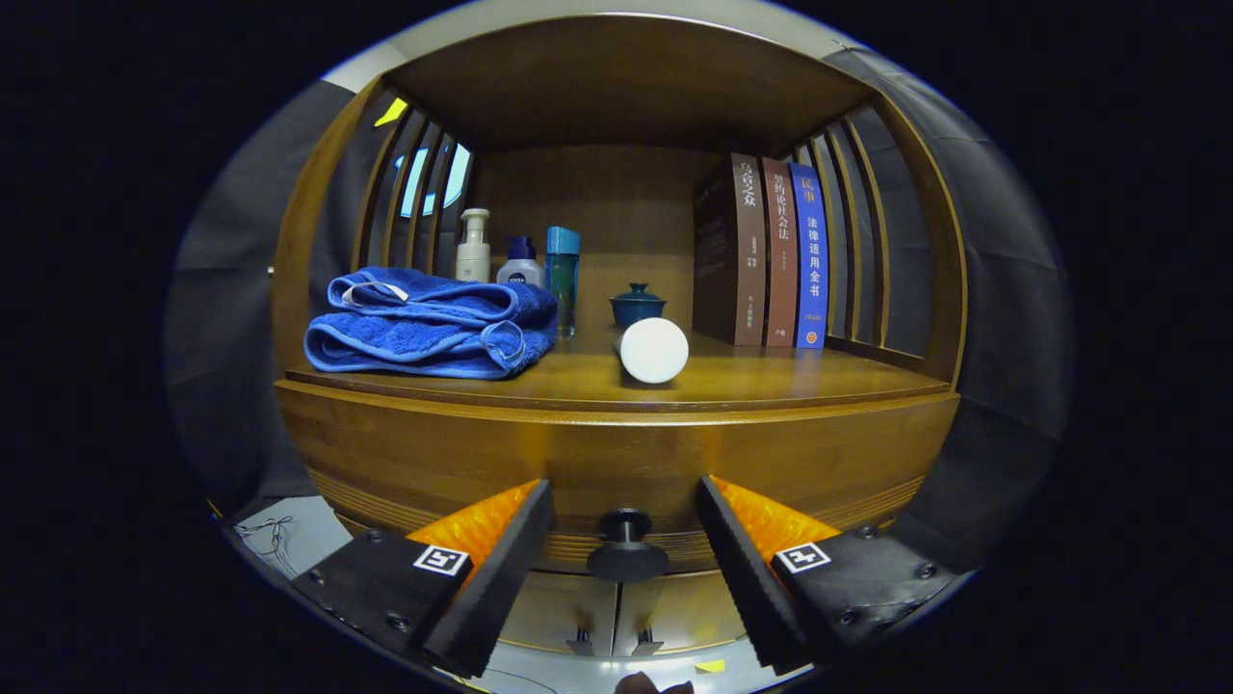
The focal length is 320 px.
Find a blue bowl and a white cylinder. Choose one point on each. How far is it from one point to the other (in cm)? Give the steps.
Blue bowl: at (636, 306), depth ≈ 37.1 cm
White cylinder: at (652, 345), depth ≈ 16.4 cm
Offset in the image plane ≈ 6.4 cm
Depth offset = 37.1 − 16.4 = 20.7 cm
Straight-line distance = √(offset in the image plane² + depth offset²) = √(6.4² + 20.7²) = 21.7 cm
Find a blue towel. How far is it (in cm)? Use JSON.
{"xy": [421, 324], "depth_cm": 17.4}
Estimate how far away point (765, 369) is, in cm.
21.1
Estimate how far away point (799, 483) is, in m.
0.140
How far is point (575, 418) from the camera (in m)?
0.135
